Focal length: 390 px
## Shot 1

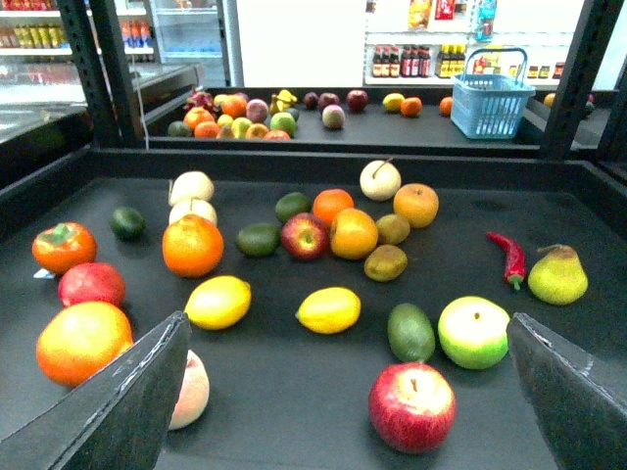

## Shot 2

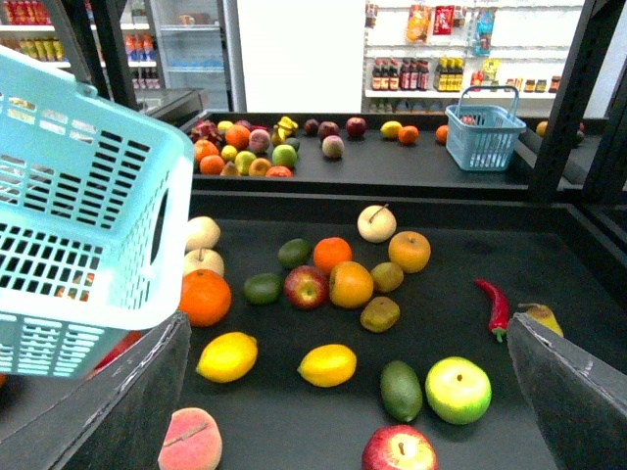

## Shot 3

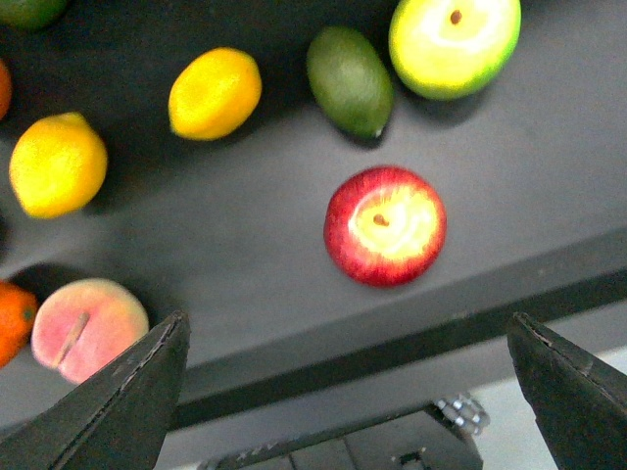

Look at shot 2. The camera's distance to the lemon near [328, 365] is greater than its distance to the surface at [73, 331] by 26 centimeters.
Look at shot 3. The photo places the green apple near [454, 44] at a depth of 25 centimeters.
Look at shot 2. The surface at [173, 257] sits 35 centimeters from the camera.
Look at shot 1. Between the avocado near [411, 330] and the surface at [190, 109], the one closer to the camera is the avocado near [411, 330].
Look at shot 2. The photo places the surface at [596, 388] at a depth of 7 centimeters.
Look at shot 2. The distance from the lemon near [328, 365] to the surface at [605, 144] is 87 centimeters.
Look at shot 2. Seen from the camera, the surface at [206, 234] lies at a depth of 88 centimeters.
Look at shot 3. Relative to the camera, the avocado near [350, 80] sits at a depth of 27 centimeters.
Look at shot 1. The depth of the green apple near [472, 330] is 46 centimeters.
